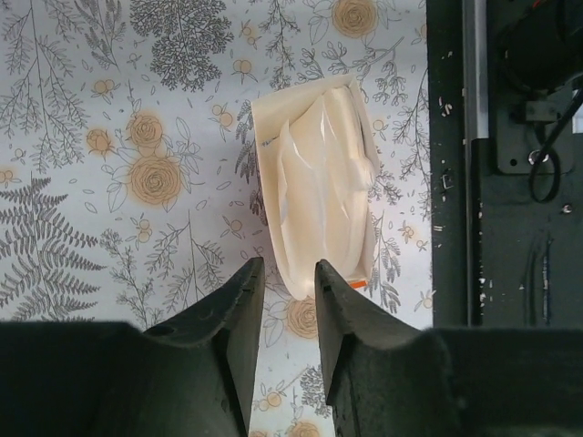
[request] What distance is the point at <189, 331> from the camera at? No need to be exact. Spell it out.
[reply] seventy-three millimetres
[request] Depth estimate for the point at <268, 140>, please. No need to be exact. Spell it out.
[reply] one hundred eighty-four millimetres
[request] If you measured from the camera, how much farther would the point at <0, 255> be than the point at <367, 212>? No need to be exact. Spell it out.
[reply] seventy-one millimetres
